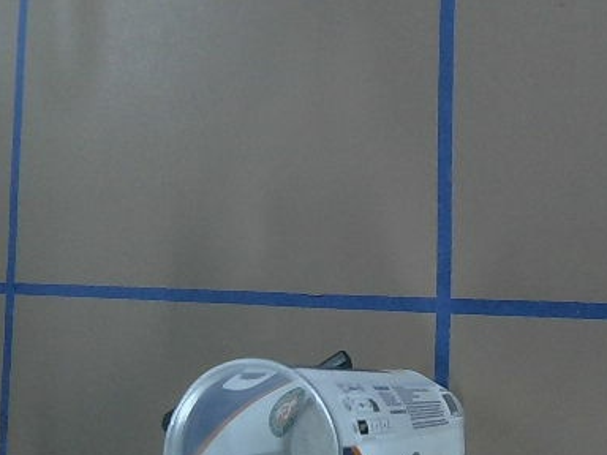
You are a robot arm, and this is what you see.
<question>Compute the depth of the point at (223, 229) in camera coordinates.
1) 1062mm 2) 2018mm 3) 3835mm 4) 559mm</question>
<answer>4</answer>
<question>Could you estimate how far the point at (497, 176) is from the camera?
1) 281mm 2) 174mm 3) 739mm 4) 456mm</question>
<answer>4</answer>
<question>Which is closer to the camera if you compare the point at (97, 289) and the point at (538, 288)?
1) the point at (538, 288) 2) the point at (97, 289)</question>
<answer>1</answer>
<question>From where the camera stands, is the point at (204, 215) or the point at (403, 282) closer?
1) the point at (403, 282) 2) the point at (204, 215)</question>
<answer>1</answer>
